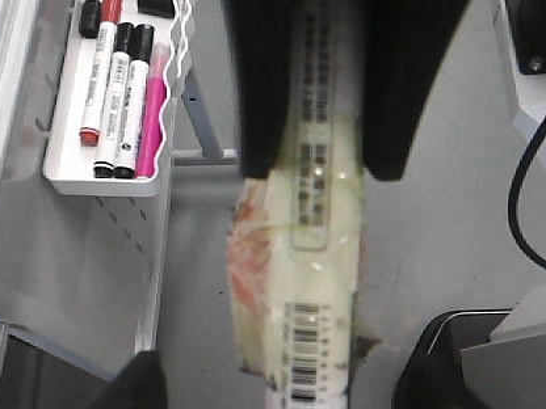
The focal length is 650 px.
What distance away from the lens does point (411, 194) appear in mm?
1214

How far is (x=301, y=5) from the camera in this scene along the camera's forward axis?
0.094 metres

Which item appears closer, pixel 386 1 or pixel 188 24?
pixel 386 1

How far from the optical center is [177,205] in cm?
124.2

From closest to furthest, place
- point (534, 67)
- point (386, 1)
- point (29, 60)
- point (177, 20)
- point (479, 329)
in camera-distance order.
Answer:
point (386, 1)
point (29, 60)
point (534, 67)
point (177, 20)
point (479, 329)

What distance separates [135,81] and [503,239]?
2.771 ft

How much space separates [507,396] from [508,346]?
58mm

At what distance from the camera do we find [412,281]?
114.5 centimetres

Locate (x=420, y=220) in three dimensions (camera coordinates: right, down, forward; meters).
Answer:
(0.273, 0.030, 1.190)

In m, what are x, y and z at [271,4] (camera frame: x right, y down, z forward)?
(0.000, -0.026, 0.086)

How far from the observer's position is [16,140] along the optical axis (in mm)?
357

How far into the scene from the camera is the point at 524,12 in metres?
0.427

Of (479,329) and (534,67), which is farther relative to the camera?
(479,329)

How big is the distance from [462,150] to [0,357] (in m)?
1.011

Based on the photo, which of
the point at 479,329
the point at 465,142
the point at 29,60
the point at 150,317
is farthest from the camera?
the point at 465,142

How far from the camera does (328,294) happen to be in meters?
0.098

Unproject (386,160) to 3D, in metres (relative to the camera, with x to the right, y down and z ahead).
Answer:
(0.018, -0.007, 0.103)

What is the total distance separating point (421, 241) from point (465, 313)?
0.203m

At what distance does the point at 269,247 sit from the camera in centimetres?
10.3

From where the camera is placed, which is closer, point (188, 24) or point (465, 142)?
point (188, 24)

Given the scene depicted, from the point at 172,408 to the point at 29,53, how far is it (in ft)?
2.727

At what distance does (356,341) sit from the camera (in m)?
0.100

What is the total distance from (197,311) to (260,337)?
1062mm
